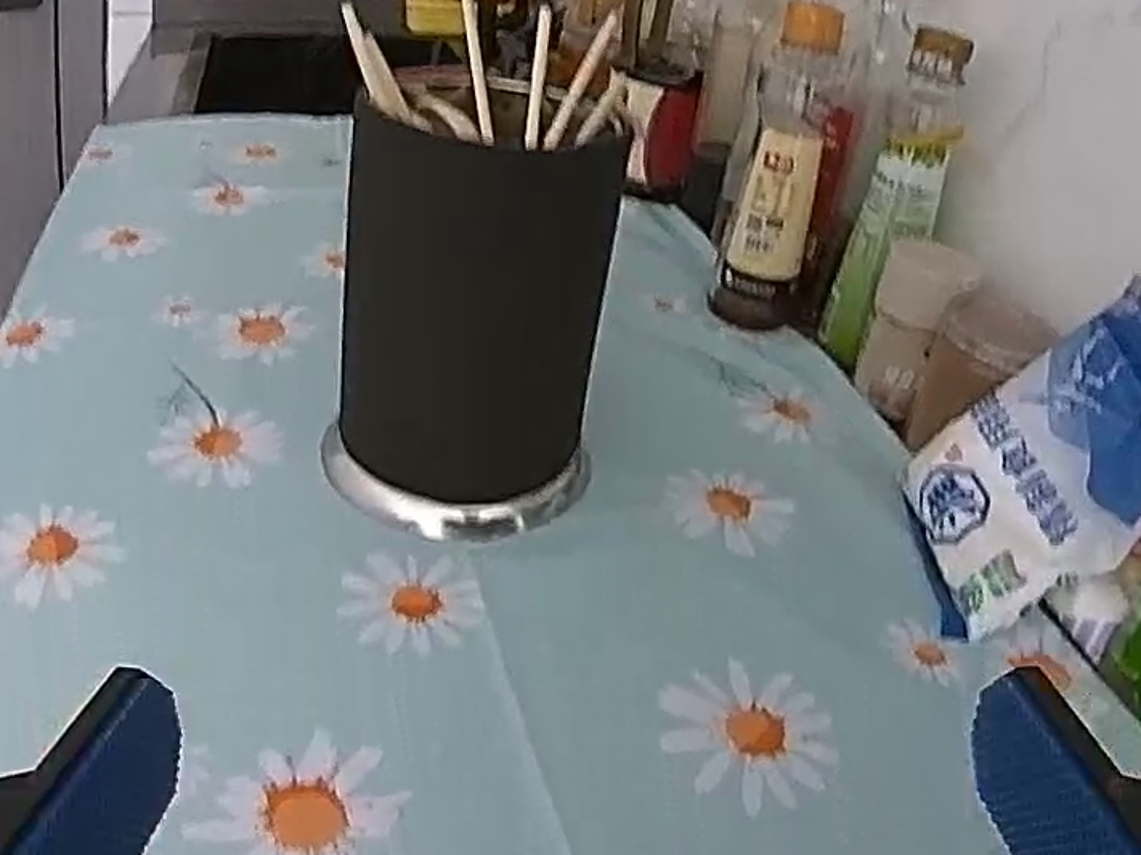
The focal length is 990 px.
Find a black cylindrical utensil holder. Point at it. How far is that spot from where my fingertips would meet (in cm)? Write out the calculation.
Where the fingertips would meet: pixel (582, 664), depth ≈ 13.1 cm
Black cylindrical utensil holder: pixel (475, 249), depth ≈ 34.6 cm
Ahead = object depth - fingertip depth = 34.6 - 13.1 = 21.5 cm
Right of the fingertips ≈ -3.8 cm
Down from the fingertips ≈ -9.0 cm
Distance = √(ahead² + right² + down²) = √(21.5² + (-3.8)² + (-9.0)²) = 23.6 cm
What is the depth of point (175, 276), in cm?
56.0
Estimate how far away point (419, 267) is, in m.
0.35
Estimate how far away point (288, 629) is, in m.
0.34
